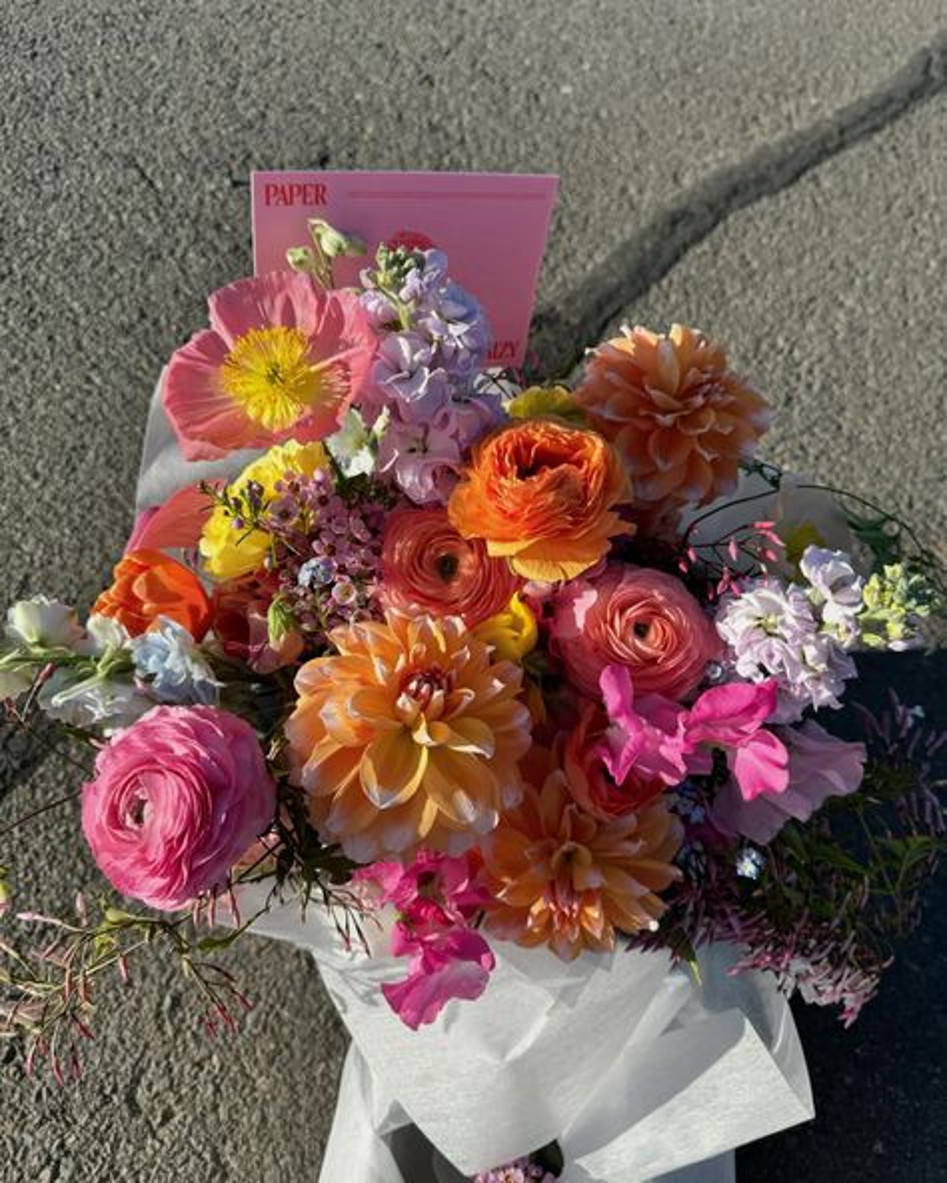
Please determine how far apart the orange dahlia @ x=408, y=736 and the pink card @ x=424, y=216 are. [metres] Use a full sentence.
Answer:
The real-world distance between the orange dahlia @ x=408, y=736 and the pink card @ x=424, y=216 is approximately 0.252 metres.
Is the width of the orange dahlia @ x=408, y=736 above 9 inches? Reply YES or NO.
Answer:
NO
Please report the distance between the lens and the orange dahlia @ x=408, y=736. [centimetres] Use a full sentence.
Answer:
The camera is separated from the orange dahlia @ x=408, y=736 by 68.2 centimetres.
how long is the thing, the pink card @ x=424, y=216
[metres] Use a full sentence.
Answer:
At its longest, the pink card @ x=424, y=216 measures roughly 0.134 metres.
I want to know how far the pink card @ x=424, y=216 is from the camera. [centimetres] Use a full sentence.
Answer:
The pink card @ x=424, y=216 sits 79.4 centimetres from the camera.
